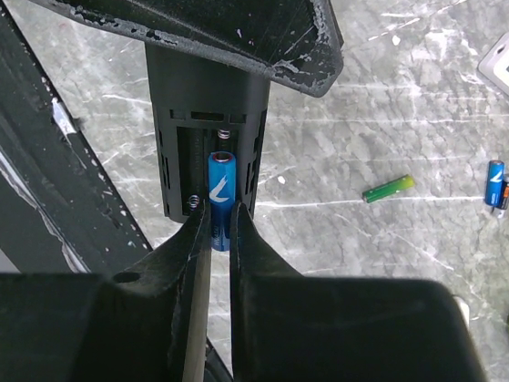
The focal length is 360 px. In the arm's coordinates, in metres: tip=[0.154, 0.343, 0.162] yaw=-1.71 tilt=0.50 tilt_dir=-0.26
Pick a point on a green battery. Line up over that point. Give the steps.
Green battery: at (404, 182)
Going straight down, the gripper lands at: (217, 119)
Error right in the image ≈ 0.164 m
Error up in the image ≈ -0.059 m
Image right, in the arm's axes = (cos(yaw), sin(yaw)) = (cos(-1.71), sin(-1.71)) = (-0.139, -0.990)
Image up, in the arm's axes = (-sin(yaw), cos(yaw)) = (0.990, -0.139)
Move = error right * image right + error up * image up = 0.164 * (-0.139, -0.990) + (-0.059) * (0.990, -0.139) = (-0.081, -0.154) m
New position = tip + move = (0.154, 0.343) + (-0.081, -0.154) = (0.073, 0.189) m
Distance to move = sqrt((-0.081)^2 + (-0.154)^2) = 0.174 m
Lined up already (within 0.02 m)? 0.174 >= 0.02, so no
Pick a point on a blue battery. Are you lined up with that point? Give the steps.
Blue battery: at (222, 161)
Going straight down, the gripper lands at: (217, 119)
Error right in the image ≈ 0.000 m
Error up in the image ≈ 0.025 m (measured in the arm's xy plane; from this camera angle, the point appears below the landing spot)
Image right, in the arm's axes = (cos(yaw), sin(yaw)) = (cos(-1.71), sin(-1.71)) = (-0.139, -0.990)
Image up, in the arm's axes = (-sin(yaw), cos(yaw)) = (0.990, -0.139)
Move = error right * image right + error up * image up = 0.000 * (-0.139, -0.990) + 0.025 * (0.990, -0.139) = (0.025, -0.003) m
New position = tip + move = (0.154, 0.343) + (0.025, -0.003) = (0.179, 0.340) m
Distance to move = sqrt(0.025^2 + (-0.003)^2) = 0.025 m
Lined up (within 0.02 m)? 0.025 >= 0.02, so no
